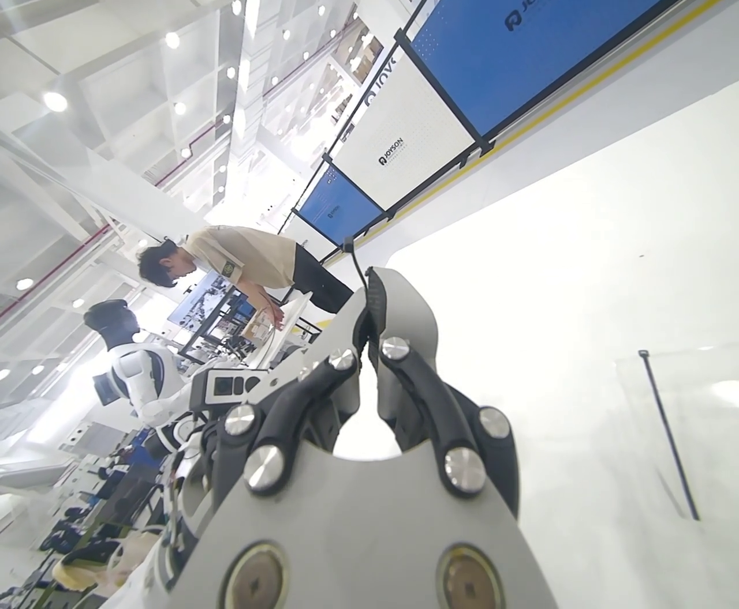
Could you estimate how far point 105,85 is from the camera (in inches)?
121.88

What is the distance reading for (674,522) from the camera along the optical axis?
155 mm

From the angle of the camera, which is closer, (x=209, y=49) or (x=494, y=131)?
(x=494, y=131)

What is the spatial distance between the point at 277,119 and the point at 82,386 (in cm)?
570.0

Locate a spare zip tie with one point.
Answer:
(670,439)

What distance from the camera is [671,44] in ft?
4.179

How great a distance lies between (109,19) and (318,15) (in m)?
3.163

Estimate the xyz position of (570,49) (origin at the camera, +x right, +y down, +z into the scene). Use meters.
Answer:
(1.205, -1.512, 1.604)

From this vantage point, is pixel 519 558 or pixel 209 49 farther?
pixel 209 49

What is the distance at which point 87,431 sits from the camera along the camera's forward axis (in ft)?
12.177

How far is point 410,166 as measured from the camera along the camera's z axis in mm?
2611

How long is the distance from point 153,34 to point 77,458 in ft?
18.527

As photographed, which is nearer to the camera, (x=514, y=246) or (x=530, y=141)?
(x=514, y=246)

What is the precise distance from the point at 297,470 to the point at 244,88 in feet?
19.116

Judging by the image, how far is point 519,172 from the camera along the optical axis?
1.683 metres

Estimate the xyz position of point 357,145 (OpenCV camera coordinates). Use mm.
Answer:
(-169, -1501, 2630)

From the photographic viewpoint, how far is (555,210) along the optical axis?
0.381 metres

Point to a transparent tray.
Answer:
(682, 348)

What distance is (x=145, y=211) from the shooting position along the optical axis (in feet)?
10.851
